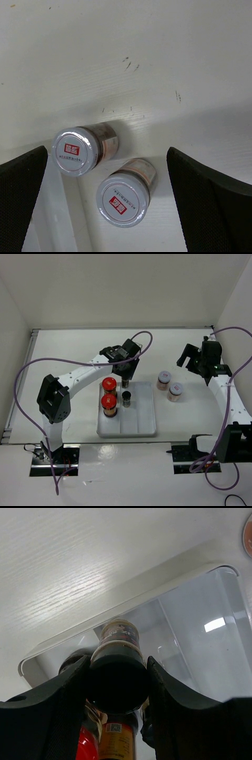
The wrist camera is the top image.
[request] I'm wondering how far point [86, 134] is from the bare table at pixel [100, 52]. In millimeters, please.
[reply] 152 millimeters
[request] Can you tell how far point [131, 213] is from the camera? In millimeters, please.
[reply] 232 millimeters
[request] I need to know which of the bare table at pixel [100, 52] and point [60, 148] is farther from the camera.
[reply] The bare table at pixel [100, 52]
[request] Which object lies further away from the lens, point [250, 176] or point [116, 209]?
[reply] Point [250, 176]
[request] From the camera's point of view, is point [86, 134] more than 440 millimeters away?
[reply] Nope
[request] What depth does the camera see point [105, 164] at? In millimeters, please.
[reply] 339 millimeters
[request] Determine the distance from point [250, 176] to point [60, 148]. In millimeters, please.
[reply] 251 millimeters
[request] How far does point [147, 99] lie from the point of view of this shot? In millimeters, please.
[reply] 313 millimeters
